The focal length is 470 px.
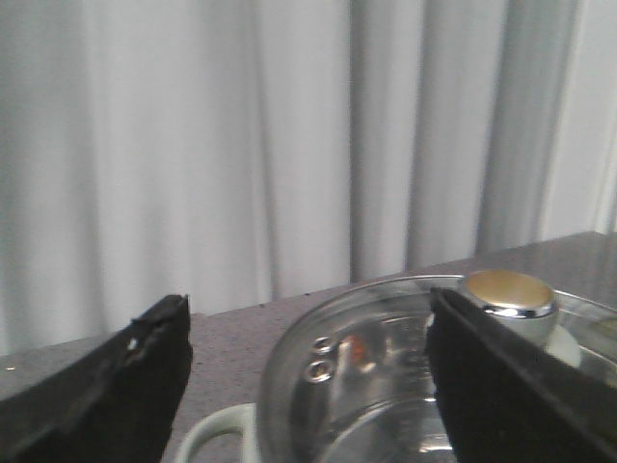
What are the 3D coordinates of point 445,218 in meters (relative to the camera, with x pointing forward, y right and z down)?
(0.736, 0.212, 0.010)

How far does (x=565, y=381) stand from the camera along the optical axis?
0.074m

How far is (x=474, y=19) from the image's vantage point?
0.638 m

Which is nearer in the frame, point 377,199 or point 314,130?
point 314,130

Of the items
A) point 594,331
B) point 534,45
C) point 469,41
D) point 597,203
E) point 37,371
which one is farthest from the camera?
point 597,203

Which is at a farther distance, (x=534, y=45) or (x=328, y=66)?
(x=534, y=45)

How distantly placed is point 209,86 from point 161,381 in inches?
18.17

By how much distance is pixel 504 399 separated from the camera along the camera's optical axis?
77 millimetres

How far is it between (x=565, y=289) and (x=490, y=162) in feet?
0.699

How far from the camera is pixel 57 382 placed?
0.071m

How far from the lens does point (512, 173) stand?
76.1cm

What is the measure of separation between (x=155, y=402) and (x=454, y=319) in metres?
0.060

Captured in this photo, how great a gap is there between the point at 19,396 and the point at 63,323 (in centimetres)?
54.0

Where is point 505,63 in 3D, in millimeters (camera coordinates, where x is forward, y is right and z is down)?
(695, 285, -216)

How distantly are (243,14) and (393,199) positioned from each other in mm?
311

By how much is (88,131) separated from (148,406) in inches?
18.99

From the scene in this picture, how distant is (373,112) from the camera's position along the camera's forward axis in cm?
62.7

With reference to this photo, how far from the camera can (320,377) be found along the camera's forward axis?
0.298 metres

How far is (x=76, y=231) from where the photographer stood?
0.523 m

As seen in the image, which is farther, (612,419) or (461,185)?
(461,185)

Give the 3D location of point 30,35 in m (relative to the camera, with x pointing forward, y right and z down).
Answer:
(0.465, -0.270, -0.172)

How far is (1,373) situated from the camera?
0.483 metres

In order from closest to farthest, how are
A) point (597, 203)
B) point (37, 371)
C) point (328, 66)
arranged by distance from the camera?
point (37, 371) < point (328, 66) < point (597, 203)
